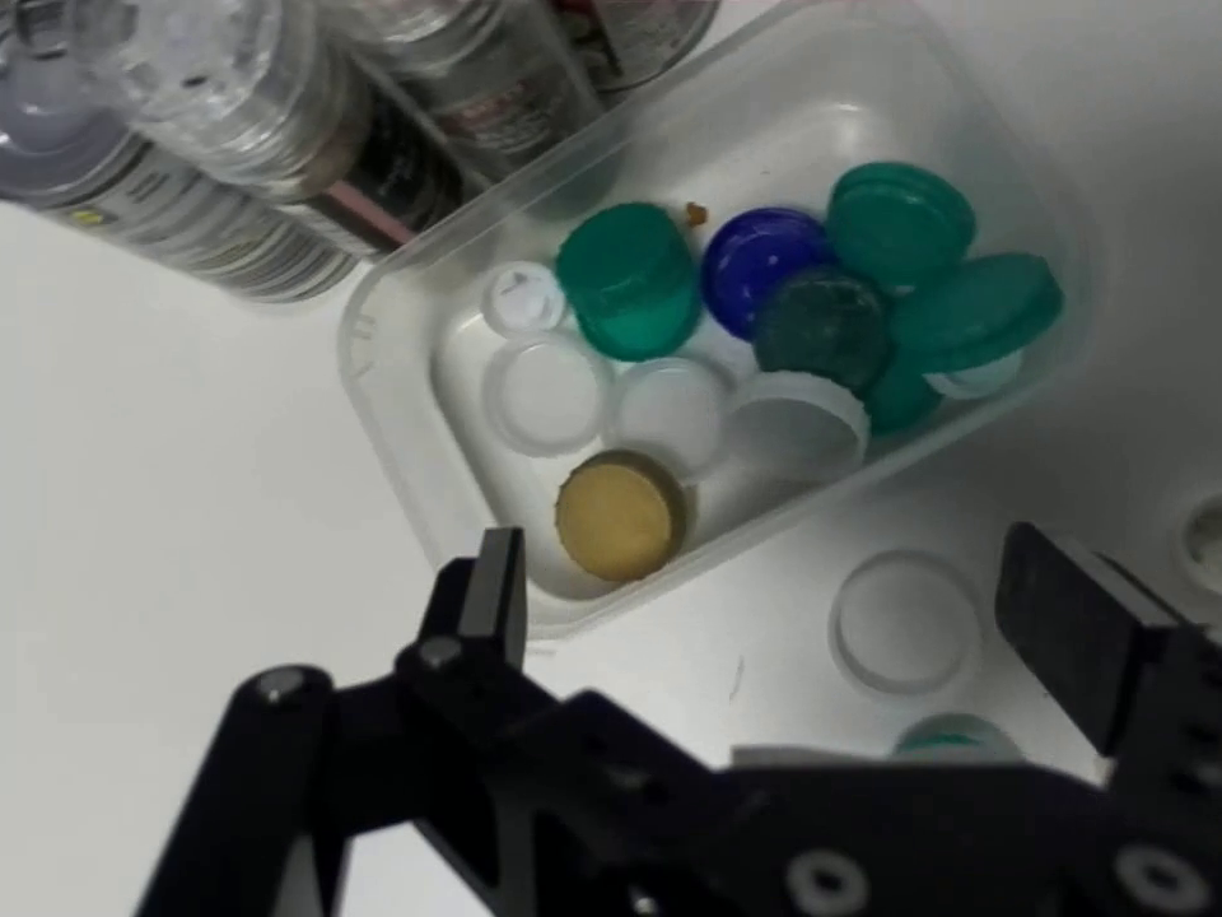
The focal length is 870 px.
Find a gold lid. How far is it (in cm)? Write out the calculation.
Location: (621, 504)
Opposite edges: (556, 516), (686, 516)
Size in the image = 686 - 556 = 130 px
Real size ~ 3.8 cm
Distance = focal length * real size / size in the image = 870 * 3.8 / 130 = 25.4 cm
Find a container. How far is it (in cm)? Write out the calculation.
Location: (887, 103)
Opposite edges: (407, 511), (1016, 132)
Size in the image = sqrt((1016 - 407)**2 + (511 - 132)**2) = 717 px
Real size ~ 20.7 cm
Distance = focal length * real size / size in the image = 870 * 20.7 / 717 = 25.1 cm
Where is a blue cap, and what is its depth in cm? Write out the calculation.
Location: (768, 243)
Opposite edges: (708, 309), (808, 216)
Size in the image = sqrt((808 - 708)**2 + (309 - 216)**2) = 137 px
Real size ~ 3.9 cm
Distance = focal length * real size / size in the image = 870 * 3.9 / 137 = 24.8 cm
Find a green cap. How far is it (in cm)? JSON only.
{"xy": [983, 310], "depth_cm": 21.6}
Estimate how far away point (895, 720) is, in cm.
24.9
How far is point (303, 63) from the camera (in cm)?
17.8
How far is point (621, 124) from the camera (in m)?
0.250
